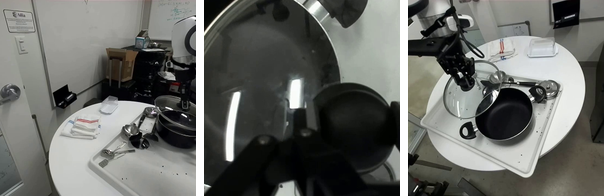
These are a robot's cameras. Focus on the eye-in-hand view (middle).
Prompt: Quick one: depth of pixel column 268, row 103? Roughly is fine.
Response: 21 centimetres

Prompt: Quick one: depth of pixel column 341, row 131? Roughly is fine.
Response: 16 centimetres

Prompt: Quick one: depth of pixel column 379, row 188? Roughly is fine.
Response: 9 centimetres

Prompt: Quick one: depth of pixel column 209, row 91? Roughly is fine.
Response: 21 centimetres

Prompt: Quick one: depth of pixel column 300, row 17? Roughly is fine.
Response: 22 centimetres

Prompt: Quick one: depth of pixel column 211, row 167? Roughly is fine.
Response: 21 centimetres

